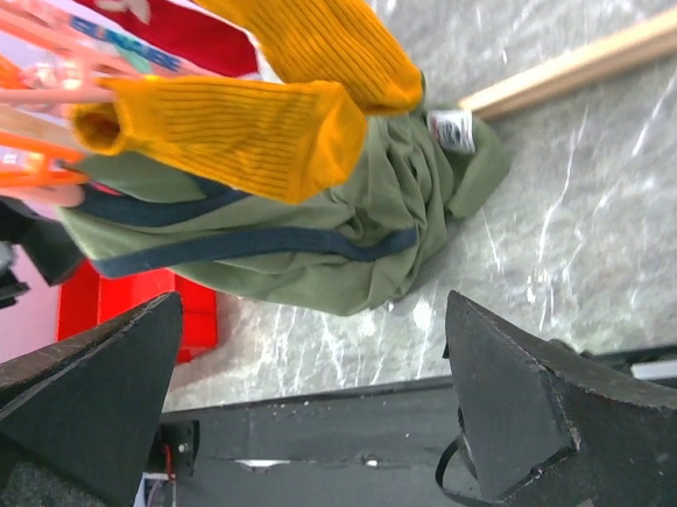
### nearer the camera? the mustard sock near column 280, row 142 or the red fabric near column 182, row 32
The mustard sock, by the look of it.

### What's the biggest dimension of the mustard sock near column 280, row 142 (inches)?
I'd put the mustard sock near column 280, row 142 at 5.2in.

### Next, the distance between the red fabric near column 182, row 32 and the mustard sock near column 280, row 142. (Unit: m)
Close to 0.342m.

